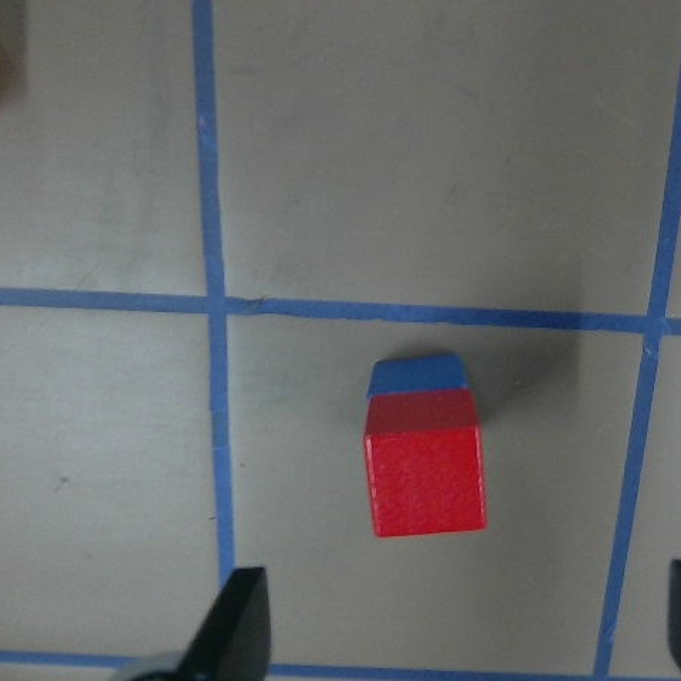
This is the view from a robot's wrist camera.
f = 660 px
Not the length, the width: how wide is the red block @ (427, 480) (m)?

0.05 m

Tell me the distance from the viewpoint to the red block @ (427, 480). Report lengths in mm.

276 mm

